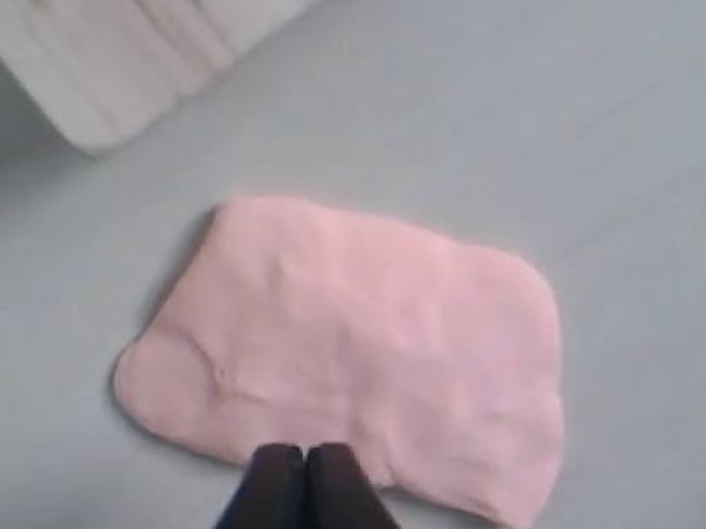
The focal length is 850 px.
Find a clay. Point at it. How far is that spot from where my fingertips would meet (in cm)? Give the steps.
Where the fingertips would meet: at (307, 510), depth: about 12.0 cm
Clay: at (386, 337), depth: about 14.7 cm
Ahead = object depth - fingertip depth = 14.7 - 12.0 = 2.7 cm
Right of the fingertips: about 1.4 cm
Down from the fingertips: about -2.2 cm
Straight-line distance = sqrt(ahead^2 + right^2 + down^2) = sqrt(2.7^2 + 1.4^2 + (-2.2)^2) = 3.8 cm
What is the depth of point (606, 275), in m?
0.15
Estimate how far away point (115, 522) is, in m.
0.17
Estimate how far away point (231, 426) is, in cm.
15.6
